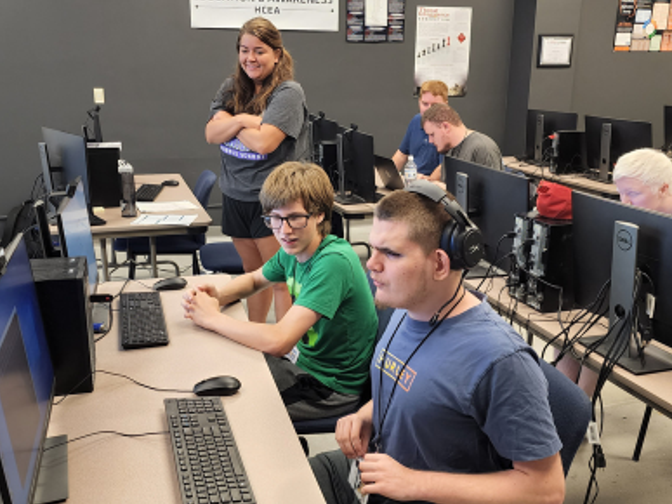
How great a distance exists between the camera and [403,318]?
1444mm

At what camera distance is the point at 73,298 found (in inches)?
60.3

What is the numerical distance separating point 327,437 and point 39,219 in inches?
56.4

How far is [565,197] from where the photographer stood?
2.06 m

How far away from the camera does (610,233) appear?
1.87 meters

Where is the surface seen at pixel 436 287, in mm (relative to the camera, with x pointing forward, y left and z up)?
(1310, -199, -71)

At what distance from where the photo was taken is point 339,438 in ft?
4.81

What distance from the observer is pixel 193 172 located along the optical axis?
5824mm

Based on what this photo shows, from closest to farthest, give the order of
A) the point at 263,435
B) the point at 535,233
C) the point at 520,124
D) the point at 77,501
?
the point at 77,501
the point at 263,435
the point at 535,233
the point at 520,124

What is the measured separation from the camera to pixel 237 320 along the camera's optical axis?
6.39ft

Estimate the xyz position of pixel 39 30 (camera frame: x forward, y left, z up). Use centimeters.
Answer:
(524, 231, 172)

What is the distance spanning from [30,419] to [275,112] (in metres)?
2.06

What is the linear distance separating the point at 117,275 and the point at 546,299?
3165mm

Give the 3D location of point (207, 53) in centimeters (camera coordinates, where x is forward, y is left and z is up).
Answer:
(563, 108, 166)

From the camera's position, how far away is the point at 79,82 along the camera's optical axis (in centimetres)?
540

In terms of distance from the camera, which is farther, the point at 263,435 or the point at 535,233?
the point at 535,233

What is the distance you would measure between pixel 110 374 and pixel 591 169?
418 centimetres

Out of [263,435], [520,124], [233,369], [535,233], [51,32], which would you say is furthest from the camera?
[520,124]

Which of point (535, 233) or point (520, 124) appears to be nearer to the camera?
point (535, 233)

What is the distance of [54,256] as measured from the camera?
183 cm

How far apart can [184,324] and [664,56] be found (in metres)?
6.45

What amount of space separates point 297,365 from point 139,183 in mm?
2859

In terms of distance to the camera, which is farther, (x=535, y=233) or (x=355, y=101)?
(x=355, y=101)
